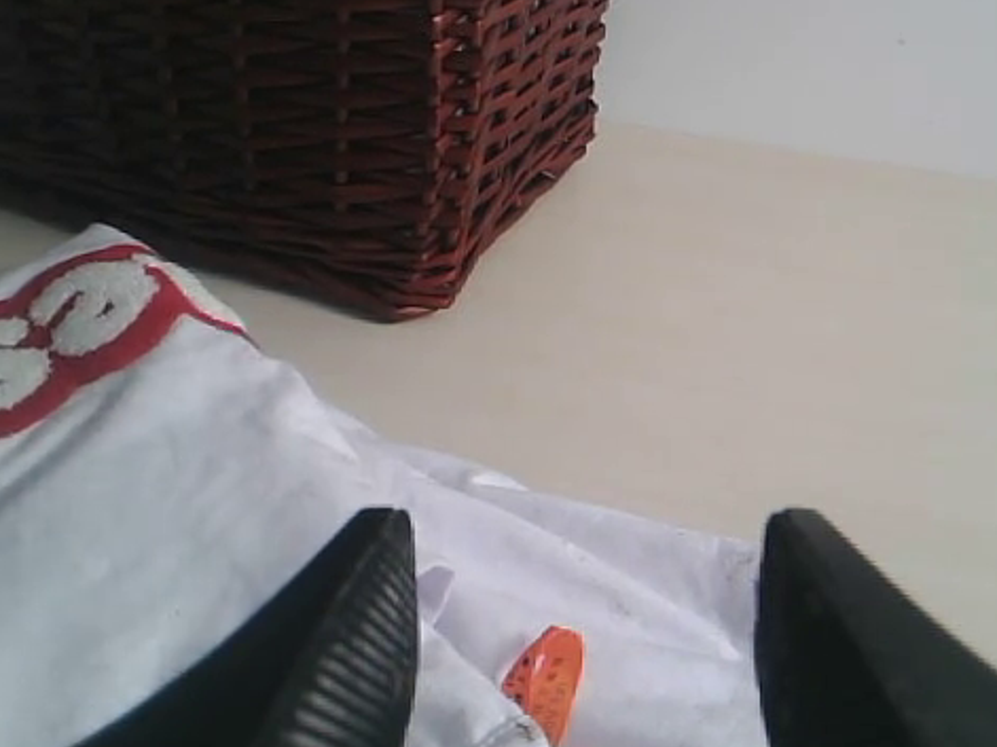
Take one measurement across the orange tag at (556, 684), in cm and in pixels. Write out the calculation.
Actual size ≈ 2.1 cm
Edge pixels: (526, 712), (583, 660)
Size in pixels = sqrt((583 - 526)^2 + (712 - 660)^2) = 77 px
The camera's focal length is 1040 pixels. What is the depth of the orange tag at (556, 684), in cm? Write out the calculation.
Distance = focal length * actual size / size in pixels = 1040 * 2.1 / 77 = 28.4 cm
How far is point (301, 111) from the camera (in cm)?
42.4
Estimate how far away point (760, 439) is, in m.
0.42
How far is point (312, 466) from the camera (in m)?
0.36
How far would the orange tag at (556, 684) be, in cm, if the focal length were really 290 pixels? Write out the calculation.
Distance = focal length * actual size / size in pixels = 290 * 2.1 / 77 = 7.9 cm
